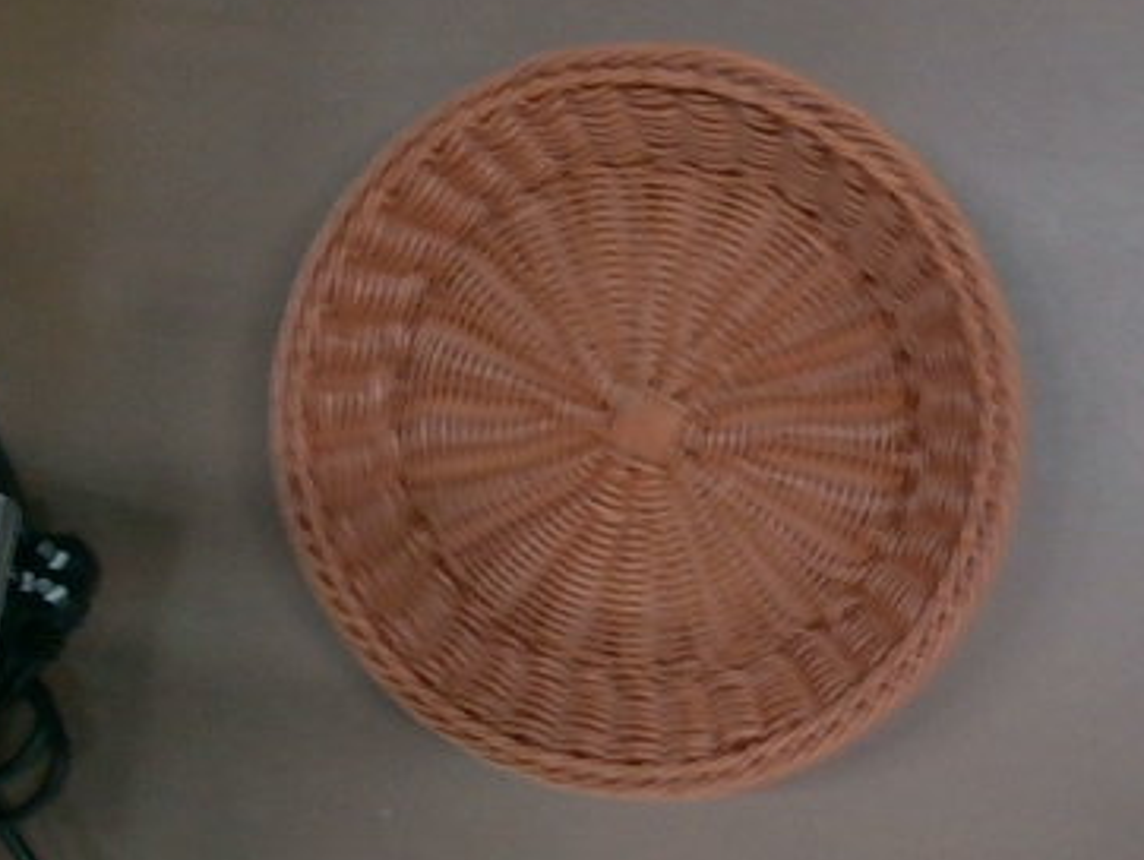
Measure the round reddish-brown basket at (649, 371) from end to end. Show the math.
Real size ~ 29.3 cm
Endpoints: (647, 49), (647, 795)
Size in the image = 795 - 49 = 746 px
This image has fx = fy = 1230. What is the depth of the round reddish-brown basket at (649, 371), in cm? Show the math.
Distance from the camera = focal length * real size / size in the image = 1230 * 29.3 / 746 = 48.3 cm
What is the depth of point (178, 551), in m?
0.551
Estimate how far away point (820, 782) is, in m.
0.550
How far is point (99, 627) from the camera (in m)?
0.558
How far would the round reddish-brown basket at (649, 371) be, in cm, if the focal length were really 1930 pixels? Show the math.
Distance from the camera = focal length * real size / size in the image = 1930 * 29.3 / 746 = 75.8 cm
